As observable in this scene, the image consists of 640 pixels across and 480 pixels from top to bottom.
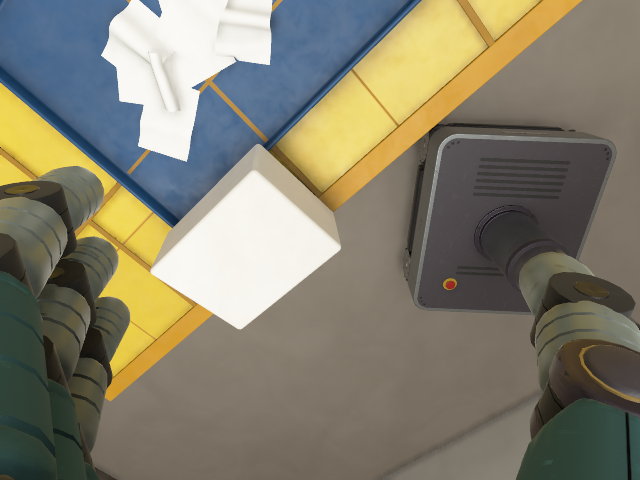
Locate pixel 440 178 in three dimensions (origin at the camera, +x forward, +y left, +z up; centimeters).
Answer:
(120.5, -37.3, 19.0)

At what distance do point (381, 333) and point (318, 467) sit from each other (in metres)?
1.02

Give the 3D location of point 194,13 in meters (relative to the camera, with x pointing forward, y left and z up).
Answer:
(0.613, 0.198, 0.357)

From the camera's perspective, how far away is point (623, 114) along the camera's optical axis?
54.06 inches

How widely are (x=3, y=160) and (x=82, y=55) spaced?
10.70 inches

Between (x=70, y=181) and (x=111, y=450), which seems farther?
(x=111, y=450)

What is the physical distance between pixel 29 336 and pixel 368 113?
665 millimetres

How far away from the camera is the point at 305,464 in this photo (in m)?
2.23

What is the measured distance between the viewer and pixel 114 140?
2.330ft

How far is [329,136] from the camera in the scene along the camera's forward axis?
27.70 inches

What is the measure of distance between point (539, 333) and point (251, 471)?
2538 millimetres

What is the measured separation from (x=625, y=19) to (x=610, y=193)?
60.0 centimetres

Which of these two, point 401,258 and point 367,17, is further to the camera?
point 401,258

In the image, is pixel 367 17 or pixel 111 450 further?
pixel 111 450

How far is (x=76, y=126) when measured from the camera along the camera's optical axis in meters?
0.70

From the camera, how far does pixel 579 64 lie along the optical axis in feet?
4.29

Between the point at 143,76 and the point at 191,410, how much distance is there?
187.7 centimetres

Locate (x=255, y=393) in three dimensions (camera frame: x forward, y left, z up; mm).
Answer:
(2001, 332, -789)

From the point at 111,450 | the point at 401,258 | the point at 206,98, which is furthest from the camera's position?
the point at 111,450

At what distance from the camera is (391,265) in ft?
5.44

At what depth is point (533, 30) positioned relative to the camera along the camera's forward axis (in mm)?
617

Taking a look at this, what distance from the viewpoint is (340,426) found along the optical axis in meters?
2.09

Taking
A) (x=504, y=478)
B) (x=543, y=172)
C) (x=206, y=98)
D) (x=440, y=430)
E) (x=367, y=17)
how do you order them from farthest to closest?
1. (x=440, y=430)
2. (x=504, y=478)
3. (x=543, y=172)
4. (x=206, y=98)
5. (x=367, y=17)
